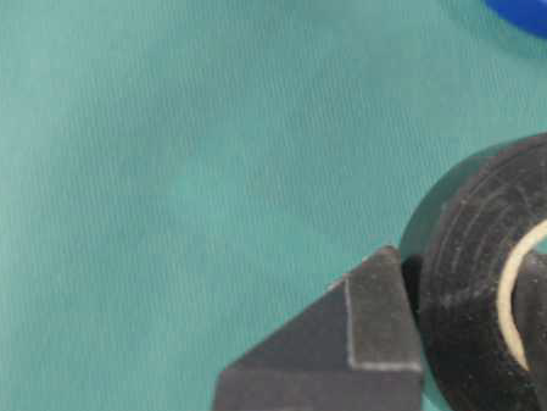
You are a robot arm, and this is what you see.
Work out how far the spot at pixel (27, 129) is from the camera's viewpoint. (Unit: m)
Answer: around 0.234m
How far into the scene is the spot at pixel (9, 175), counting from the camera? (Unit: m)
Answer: around 0.231m
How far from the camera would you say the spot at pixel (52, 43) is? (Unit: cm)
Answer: around 24.1cm
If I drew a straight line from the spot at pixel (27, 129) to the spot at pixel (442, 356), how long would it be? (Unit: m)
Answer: around 0.144m
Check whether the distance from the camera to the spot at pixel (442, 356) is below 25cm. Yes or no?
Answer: yes
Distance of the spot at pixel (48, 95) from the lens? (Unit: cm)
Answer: around 23.7cm
